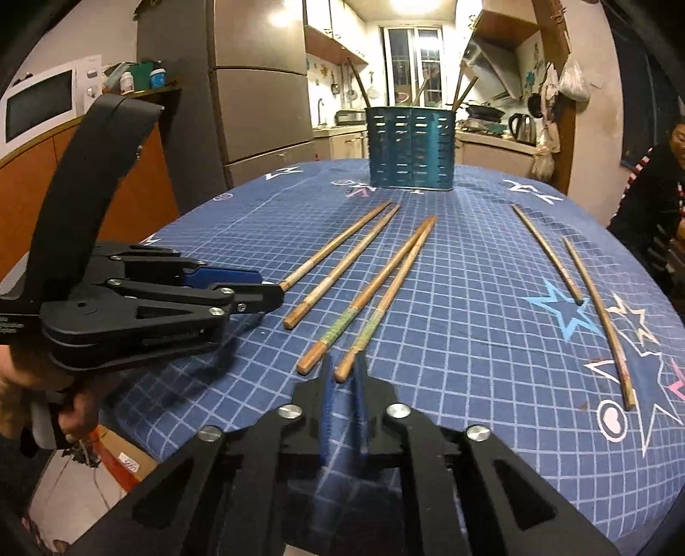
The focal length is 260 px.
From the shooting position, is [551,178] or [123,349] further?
[551,178]

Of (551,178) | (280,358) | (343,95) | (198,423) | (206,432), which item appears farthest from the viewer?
(343,95)

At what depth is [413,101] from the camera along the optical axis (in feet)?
8.525

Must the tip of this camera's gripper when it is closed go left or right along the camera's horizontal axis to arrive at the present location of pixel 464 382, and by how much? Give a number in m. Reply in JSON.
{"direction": "right", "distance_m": 0.060}

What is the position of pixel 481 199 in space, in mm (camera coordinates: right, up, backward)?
(216, 143, -351)

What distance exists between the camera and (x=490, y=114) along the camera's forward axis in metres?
1.417

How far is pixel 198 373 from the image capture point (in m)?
0.130

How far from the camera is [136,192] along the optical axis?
61.7 cm

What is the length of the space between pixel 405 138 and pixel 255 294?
347 millimetres

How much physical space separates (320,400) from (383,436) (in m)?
0.026

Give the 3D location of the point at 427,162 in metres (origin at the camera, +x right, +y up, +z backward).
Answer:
(0.136, 0.204, -0.367)

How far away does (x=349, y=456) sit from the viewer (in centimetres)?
9.2

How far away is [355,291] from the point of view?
18.4cm

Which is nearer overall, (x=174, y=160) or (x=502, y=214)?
(x=502, y=214)

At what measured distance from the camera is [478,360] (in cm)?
12.5

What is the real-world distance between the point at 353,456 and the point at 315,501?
0.025 meters

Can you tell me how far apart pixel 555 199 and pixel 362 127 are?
2.072 m

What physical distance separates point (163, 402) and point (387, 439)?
4.78 inches

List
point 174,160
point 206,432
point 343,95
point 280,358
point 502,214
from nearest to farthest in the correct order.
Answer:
1. point 206,432
2. point 280,358
3. point 502,214
4. point 174,160
5. point 343,95

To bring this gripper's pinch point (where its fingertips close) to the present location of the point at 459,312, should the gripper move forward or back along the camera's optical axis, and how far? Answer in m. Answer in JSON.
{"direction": "forward", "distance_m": 0.028}

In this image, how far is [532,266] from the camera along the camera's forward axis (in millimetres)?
194

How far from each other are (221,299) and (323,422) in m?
0.072

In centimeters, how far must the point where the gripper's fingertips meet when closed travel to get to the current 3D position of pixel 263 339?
5.3

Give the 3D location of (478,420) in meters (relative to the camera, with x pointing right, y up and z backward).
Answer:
(0.061, -0.058, -0.097)

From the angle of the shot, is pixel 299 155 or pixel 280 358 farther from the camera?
pixel 299 155

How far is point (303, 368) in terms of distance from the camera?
0.127 metres

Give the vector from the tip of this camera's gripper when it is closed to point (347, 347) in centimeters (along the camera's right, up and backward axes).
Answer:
(0.2, 0.6, -1.3)
